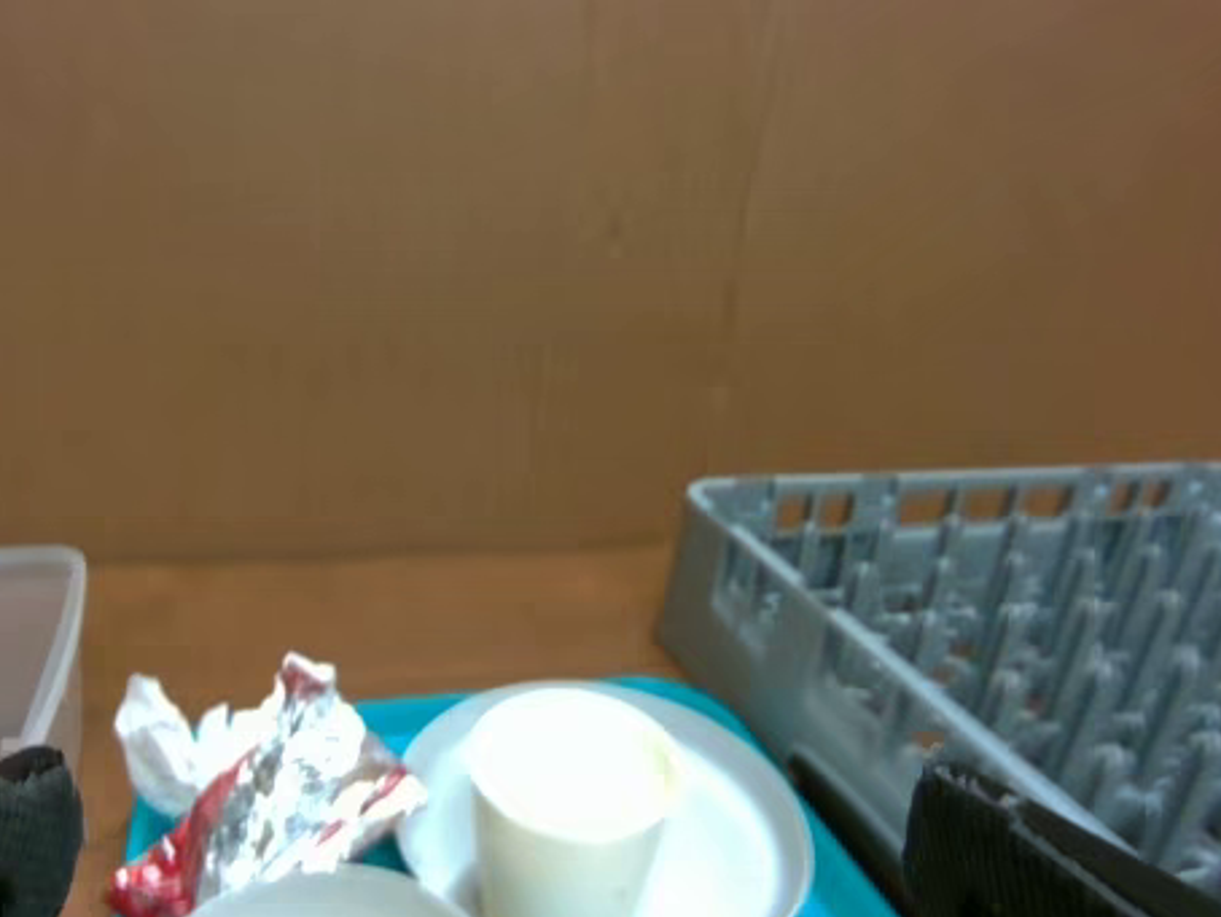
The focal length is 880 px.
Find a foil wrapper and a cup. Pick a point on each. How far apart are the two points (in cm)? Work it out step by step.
Foil wrapper: pixel (316, 791), depth ≈ 35.0 cm
Cup: pixel (574, 756), depth ≈ 32.6 cm
Difference across the image ≈ 10.4 cm
Depth difference = 35.0 − 32.6 = 2.4 cm
Total distance = √(difference across the image² + depth difference²) = √(10.4² + 2.4²) = 10.7 cm
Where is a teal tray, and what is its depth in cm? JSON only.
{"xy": [853, 910], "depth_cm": 36.6}
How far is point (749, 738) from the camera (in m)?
0.462
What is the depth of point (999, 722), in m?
0.487
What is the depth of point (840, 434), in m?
0.719
